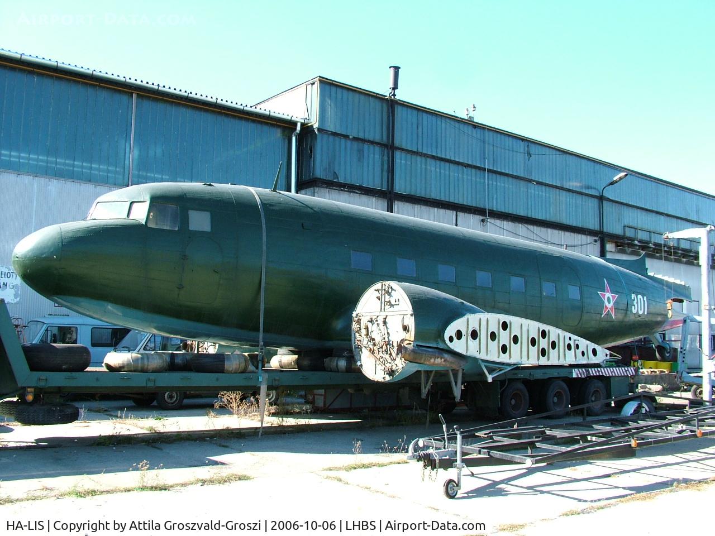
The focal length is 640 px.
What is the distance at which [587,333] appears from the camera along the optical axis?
61.1 ft

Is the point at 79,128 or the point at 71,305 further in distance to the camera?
the point at 79,128

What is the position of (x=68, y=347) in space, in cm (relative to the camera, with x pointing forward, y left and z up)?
(1034, 468, -128)

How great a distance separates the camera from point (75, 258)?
10586 millimetres

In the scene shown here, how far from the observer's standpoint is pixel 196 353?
11.6m

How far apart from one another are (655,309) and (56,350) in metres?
18.2

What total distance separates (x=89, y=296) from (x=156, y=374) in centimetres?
176

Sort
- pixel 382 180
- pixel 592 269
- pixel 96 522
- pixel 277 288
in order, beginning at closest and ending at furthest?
1. pixel 96 522
2. pixel 277 288
3. pixel 592 269
4. pixel 382 180

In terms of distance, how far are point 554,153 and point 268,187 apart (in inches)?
705

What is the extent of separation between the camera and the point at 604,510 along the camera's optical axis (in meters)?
7.51

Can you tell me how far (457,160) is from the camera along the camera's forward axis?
30.9 meters

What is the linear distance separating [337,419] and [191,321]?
16.0 feet

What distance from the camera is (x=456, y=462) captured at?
26.3 ft

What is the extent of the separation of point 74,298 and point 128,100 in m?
14.3

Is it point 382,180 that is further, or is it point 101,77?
point 382,180

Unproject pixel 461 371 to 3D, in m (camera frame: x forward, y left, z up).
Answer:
(12.56, -2.05, -2.04)

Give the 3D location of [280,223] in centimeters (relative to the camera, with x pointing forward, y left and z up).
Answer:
(1284, 154, 90)

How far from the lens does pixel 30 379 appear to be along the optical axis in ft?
31.5

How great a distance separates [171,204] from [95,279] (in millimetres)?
1970

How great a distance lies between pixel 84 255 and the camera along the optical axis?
1066 cm

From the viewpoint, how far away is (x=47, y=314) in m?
22.8

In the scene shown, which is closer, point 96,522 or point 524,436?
point 96,522

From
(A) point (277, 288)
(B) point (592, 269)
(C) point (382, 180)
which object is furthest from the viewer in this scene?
(C) point (382, 180)
